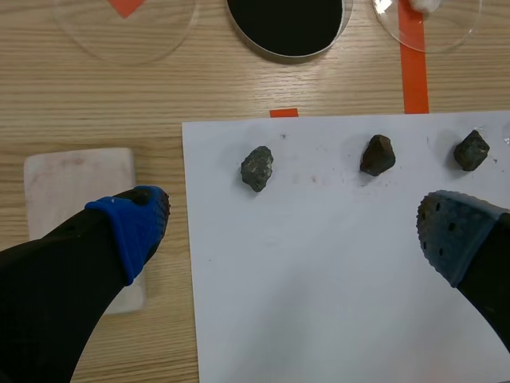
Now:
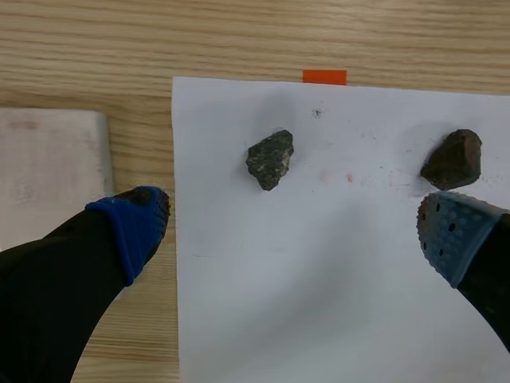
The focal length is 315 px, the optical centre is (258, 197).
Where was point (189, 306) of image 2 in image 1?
[204, 312]
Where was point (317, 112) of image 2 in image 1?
[283, 135]
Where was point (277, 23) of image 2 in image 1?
[248, 84]
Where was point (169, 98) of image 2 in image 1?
[179, 137]
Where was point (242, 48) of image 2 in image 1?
[228, 100]
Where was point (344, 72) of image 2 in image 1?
[296, 109]
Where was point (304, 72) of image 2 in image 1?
[270, 111]
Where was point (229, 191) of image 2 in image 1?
[229, 200]
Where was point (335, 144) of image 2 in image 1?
[299, 156]
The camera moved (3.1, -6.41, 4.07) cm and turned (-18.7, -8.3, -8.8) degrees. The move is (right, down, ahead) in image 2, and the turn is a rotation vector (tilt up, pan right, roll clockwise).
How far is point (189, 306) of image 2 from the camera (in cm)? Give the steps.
Match in image 1: (204, 312)
Lens distortion: small
Corrected for the turn = (204, 312) rotated by (18.7, 8.3, 8.8) degrees = (244, 198)
Shift in y = 198 - 306 = -108 px
Pixels from centre = 198 - 197 = 1 px
Depth = (focal length * move down - pixels from centre * move ahead) / shift = (315 * (-6.41) - 1 * 4.07) / (-108) = (-2019.15 - 4.07) / (-108) = -2023.22 / (-108) = 18.7 cm
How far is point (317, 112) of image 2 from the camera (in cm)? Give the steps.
Match in image 1: (283, 135)
Lens distortion: small
Corrected for the turn = (283, 135) rotated by (18.7, 8.3, 8.8) degrees = (356, 23)
Shift in y = 23 - 112 = -89 px
Pixels from centre = 23 - 197 = -174 px
Depth = (focal length * move down - pixels from centre * move ahead) / shift = (315 * (-6.41) - (-174) * 4.07) / (-89) = (-2019.15 - (-708.18)) / (-89) = -1310.97 / (-89) = 14.7 cm
